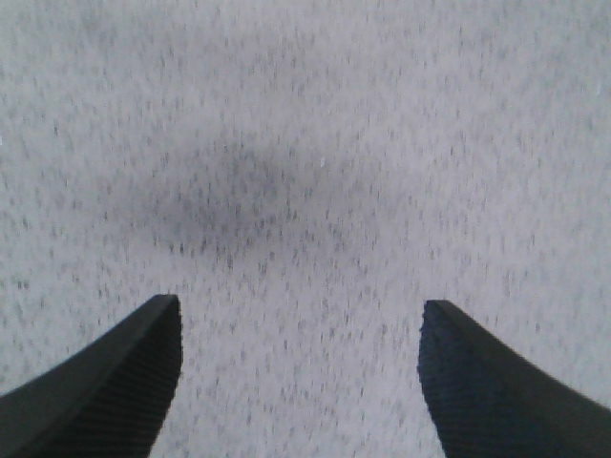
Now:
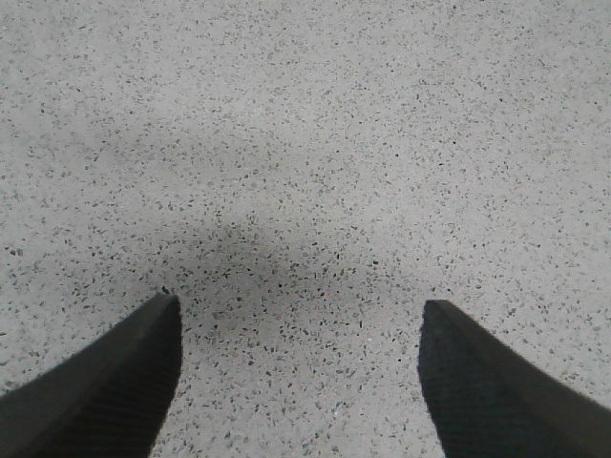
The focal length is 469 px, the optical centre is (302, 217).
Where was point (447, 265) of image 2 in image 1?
hidden
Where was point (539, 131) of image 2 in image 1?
[573, 201]
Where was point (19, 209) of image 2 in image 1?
[27, 239]
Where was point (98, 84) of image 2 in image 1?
[116, 103]
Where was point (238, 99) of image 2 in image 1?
[261, 135]
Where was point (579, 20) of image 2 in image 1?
out of view
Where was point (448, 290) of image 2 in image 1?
hidden
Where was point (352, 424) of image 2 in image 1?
out of view
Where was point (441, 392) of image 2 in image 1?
on the gripper
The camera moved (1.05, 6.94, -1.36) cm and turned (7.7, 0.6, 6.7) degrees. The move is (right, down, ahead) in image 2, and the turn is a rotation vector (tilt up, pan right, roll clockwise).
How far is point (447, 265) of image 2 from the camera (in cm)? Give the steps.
In image 1: hidden, so can't triangulate
Depth: about 27.7 cm
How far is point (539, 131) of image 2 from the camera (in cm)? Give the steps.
In image 1: (573, 201)
Lens distortion: small
Without the rotation = (573, 201) rotated by (-7.7, -0.6, -6.7) degrees = (566, 233)
Shift in y = 233 - 131 = 102 px
Pixels from centre = 233 - 217 = 16 px
Depth = (focal length * move down - pixels from centre * move ahead) / shift = (469 * 6.94 - 16 * (-1.36)) / 102 = (3254.86 - (-21.76)) / 102 = 3276.62 / 102 = 32.1 cm
